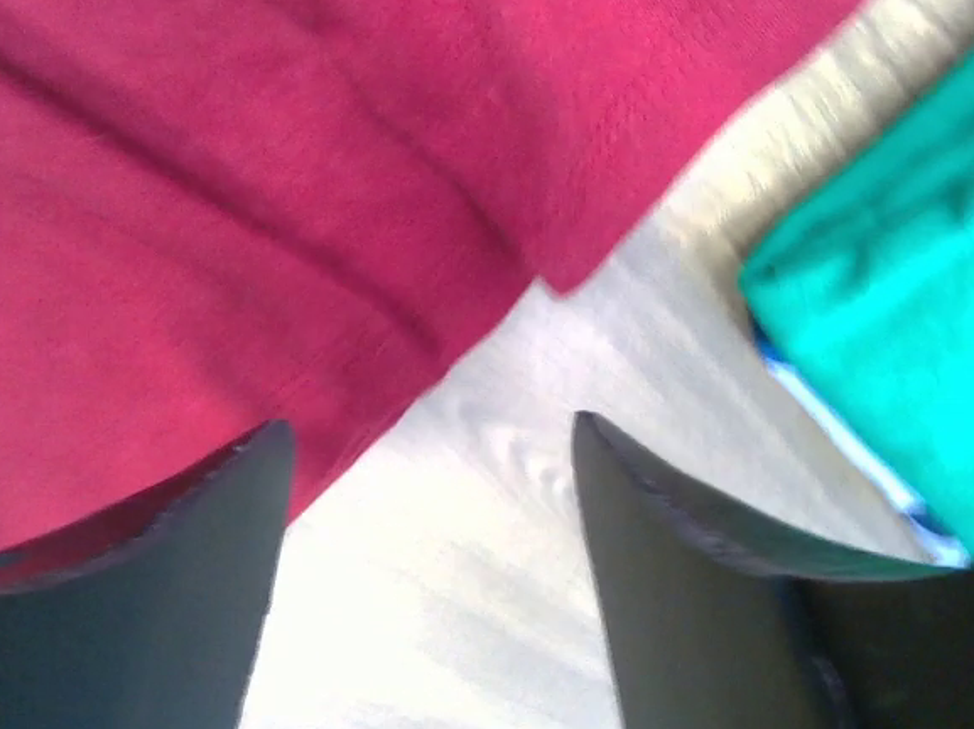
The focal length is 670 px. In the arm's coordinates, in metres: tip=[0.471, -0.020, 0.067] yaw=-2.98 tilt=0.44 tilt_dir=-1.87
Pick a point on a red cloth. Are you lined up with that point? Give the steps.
Red cloth: at (238, 178)
Where the gripper would land: (406, 352)
Error right in the picture: about -0.036 m
Error up in the picture: about 0.051 m
Picture right, in the arm's axes = (cos(yaw), sin(yaw)) = (cos(-2.98), sin(-2.98)) = (-0.987, -0.161)
Picture up, in the arm's axes = (-sin(yaw), cos(yaw)) = (0.161, -0.987)
Move = error right * picture right + error up * picture up = -0.036 * (-0.987, -0.161) + 0.051 * (0.161, -0.987) = (0.044, -0.045) m
Goal = tip + move = (0.471, -0.020) + (0.044, -0.045) = (0.515, -0.065) m
Length of the move = sqrt(0.044^2 + (-0.045)^2) = 0.063 m
Lined up (within 0.02 m)? 0.063 >= 0.02, so no
